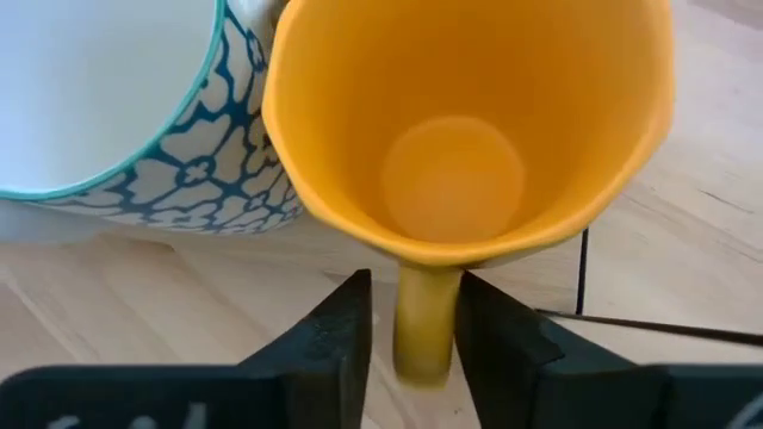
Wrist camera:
Operator: Before grasping the orange-yellow mug, what lateral and vertical alignment move is needed in millimetres? Reply in plain English.
Robot: Needs 19 mm to the right and 41 mm up to point at the orange-yellow mug.
Operator: How far does the hand need to go straight ahead to be even with the orange-yellow mug in millimetres? Reply in plain English.
Robot: Looks like 42 mm.
